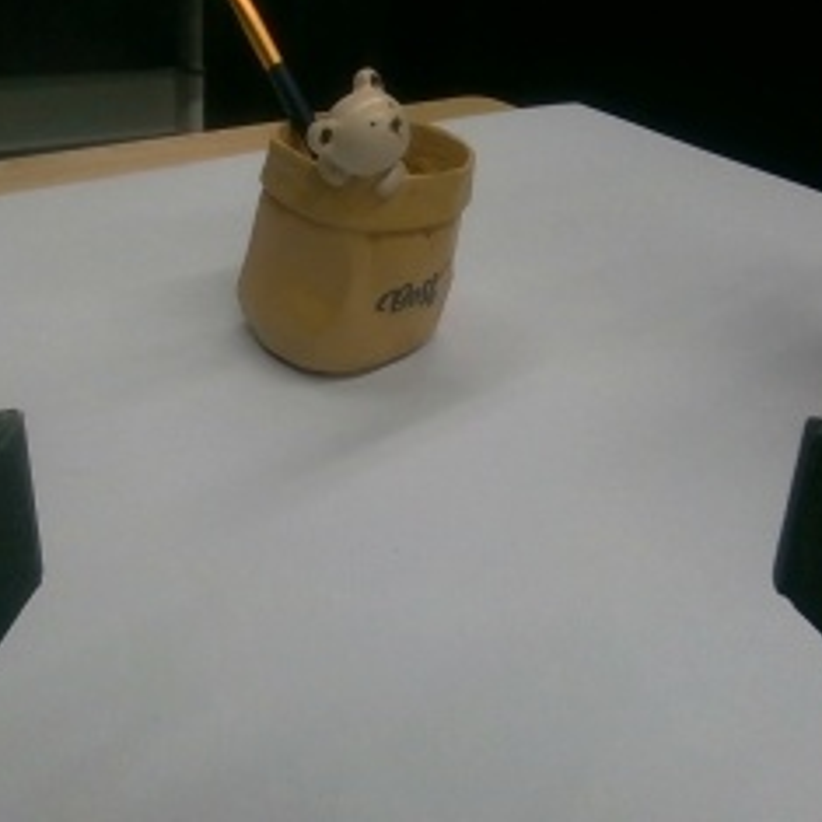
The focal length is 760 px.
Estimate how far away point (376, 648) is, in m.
0.194
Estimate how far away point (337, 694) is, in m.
0.182
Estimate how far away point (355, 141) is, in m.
0.230
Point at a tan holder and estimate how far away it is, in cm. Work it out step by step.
Location: (348, 271)
Edge pixels: (258, 223), (449, 265)
Size in the image = √((449 - 258)² + (265 - 223)²) = 196 px
Actual size ≈ 7.2 cm
Distance from the camera = focal length × actual size / size in the image = 760 × 7.2 / 196 = 27.9 cm
